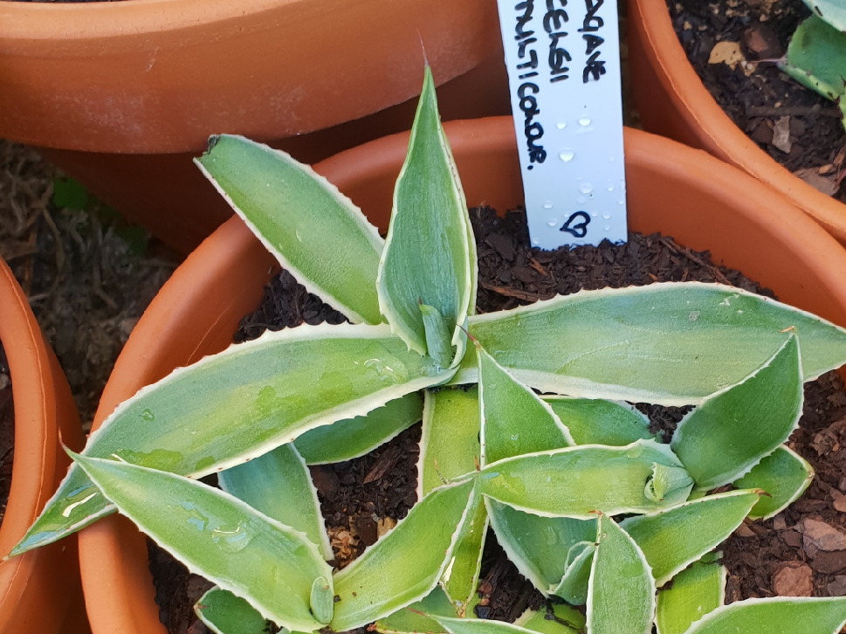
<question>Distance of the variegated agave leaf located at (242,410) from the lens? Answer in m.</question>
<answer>0.379</answer>
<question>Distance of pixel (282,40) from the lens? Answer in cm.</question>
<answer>38.4</answer>
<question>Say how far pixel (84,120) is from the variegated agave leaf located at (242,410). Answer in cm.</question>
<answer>10.1</answer>
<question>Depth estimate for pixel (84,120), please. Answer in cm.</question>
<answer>40.5</answer>
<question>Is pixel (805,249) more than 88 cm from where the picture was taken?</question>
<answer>No</answer>
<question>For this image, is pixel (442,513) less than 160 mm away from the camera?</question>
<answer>No</answer>
